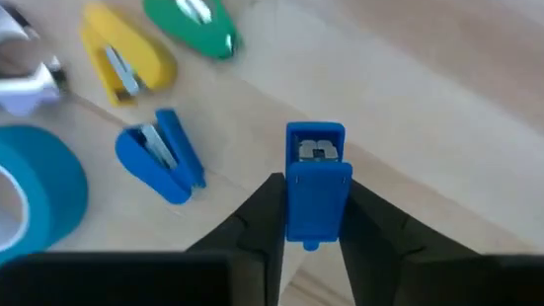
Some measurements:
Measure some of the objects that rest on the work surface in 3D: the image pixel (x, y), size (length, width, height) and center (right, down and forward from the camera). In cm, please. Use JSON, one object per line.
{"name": "yellow stapler", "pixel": [127, 61], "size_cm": [3.9, 2.9, 1.6], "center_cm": [-5.8, -4.3, 13.2]}

